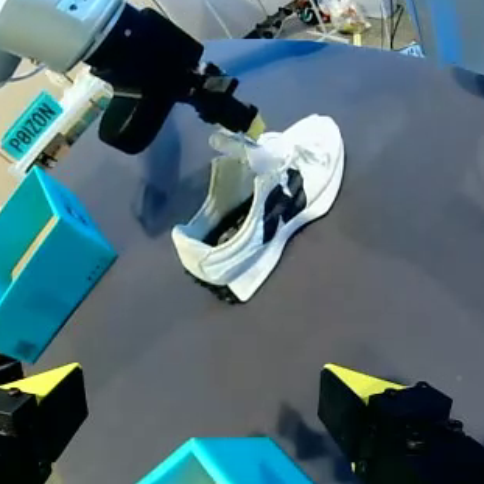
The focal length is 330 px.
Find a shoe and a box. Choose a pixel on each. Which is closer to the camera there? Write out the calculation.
Shoe: pixel (274, 184), depth ~ 36.1 cm
Box: pixel (42, 254), depth ~ 50.1 cm
Compare the depths: 36.1 < 50.1
Answer: shoe
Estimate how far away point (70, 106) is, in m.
1.643
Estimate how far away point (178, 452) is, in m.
0.210
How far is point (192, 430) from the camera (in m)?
0.358
